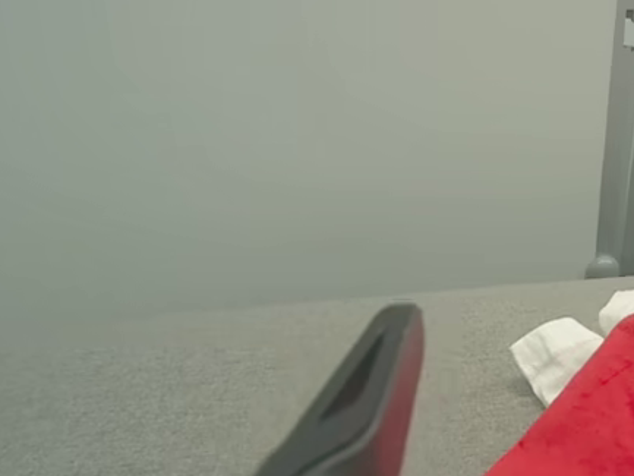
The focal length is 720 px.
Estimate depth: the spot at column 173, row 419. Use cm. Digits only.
35.0
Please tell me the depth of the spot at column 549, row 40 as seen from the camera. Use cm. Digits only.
65.4
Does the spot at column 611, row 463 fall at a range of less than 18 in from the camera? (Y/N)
Y.
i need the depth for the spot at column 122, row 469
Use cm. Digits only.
32.2
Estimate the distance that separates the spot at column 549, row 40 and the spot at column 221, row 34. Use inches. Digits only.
11.4
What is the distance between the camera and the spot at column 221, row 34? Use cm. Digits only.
66.6
